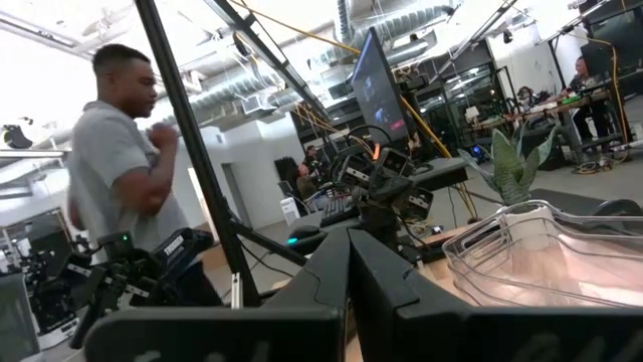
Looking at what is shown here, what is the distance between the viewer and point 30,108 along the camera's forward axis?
422.7 cm

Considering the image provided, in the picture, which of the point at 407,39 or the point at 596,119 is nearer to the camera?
the point at 596,119

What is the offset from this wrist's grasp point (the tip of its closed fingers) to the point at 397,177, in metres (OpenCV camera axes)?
(0.126, -0.030, 0.457)

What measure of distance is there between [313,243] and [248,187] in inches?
214.98

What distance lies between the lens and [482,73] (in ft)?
19.991

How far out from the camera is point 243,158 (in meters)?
6.468

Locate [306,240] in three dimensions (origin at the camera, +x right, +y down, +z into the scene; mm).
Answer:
(-43, 201, 1158)

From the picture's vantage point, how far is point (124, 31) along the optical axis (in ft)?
11.983

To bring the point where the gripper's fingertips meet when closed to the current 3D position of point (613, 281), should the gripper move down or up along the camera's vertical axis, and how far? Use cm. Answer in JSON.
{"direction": "down", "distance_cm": 12.0}

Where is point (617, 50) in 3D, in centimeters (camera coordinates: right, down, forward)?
(442.6, -197.5, 478.4)

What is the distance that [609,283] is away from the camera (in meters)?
0.457

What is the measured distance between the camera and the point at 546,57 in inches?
228.13

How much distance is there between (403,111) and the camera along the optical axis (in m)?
1.115

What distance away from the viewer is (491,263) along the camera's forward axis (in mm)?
634

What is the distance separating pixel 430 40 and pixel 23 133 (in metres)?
6.758

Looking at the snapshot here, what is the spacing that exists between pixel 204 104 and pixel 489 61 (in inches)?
209.55

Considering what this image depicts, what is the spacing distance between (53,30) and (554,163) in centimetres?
692.1

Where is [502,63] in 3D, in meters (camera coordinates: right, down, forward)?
(3.402, -2.222, 5.970)

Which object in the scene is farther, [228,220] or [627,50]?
[627,50]

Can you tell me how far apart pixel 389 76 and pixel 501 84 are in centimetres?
594.5

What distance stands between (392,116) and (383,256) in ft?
3.895

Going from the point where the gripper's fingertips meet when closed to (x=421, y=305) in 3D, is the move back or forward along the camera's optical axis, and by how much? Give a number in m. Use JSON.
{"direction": "back", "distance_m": 0.051}

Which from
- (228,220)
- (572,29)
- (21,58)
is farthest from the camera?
(572,29)

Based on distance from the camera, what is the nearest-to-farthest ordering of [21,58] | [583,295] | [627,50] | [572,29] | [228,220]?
[583,295] → [228,220] → [21,58] → [627,50] → [572,29]

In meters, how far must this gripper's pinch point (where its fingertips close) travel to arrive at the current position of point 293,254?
0.707

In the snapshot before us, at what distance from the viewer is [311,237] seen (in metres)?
1.158

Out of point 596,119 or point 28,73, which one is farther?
point 596,119
